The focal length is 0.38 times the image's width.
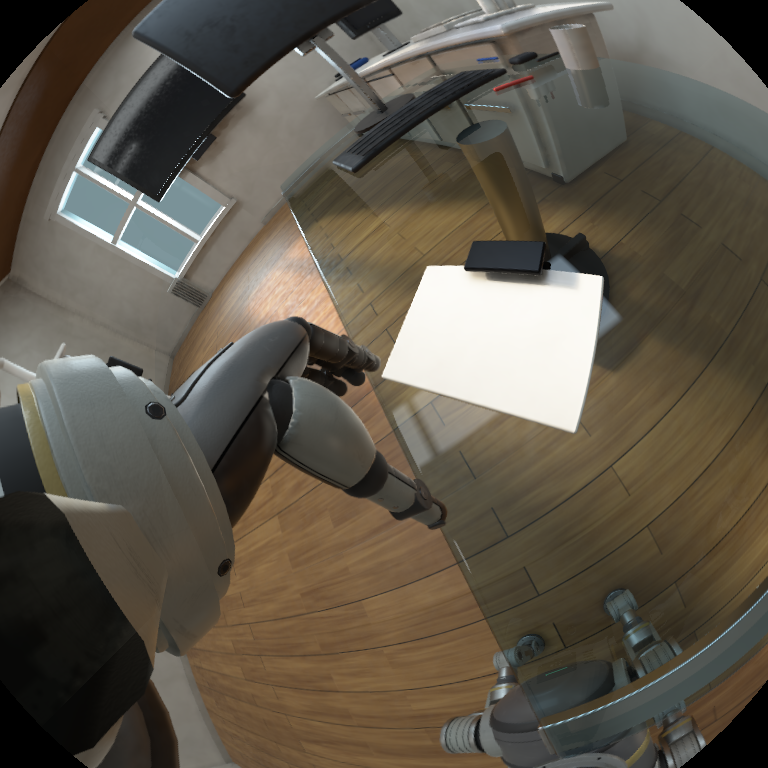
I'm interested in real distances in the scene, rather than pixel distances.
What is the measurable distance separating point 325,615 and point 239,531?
0.924 metres

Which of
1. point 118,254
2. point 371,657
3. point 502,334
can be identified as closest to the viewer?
point 502,334

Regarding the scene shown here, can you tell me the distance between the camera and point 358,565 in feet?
3.569

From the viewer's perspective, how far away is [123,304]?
3451 mm

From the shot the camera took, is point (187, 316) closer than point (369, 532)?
No

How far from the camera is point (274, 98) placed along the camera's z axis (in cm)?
234.5

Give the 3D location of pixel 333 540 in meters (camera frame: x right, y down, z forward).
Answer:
(-0.234, 0.724, 1.206)

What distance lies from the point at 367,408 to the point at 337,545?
660mm

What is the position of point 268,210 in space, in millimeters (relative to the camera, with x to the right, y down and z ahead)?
(-1735, -2606, 3618)

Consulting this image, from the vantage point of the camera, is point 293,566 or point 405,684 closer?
point 405,684

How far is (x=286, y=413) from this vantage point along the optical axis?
2.91 inches

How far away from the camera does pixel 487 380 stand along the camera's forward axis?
26.2cm

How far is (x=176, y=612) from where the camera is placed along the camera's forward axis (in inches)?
0.97

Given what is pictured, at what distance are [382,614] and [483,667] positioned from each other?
1.541ft

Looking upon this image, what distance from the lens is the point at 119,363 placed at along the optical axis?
2813 mm

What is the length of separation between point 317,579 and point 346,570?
0.690 feet

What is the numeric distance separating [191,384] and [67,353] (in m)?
5.534

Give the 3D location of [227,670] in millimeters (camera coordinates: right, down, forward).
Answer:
(-1290, 2361, 1311)

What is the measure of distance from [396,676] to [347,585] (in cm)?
48.9

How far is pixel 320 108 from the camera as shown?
8.818ft

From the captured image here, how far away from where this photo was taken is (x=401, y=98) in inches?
29.14

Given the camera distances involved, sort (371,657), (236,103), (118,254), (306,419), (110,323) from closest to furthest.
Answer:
(306,419)
(371,657)
(236,103)
(118,254)
(110,323)

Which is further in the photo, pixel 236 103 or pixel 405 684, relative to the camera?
pixel 236 103
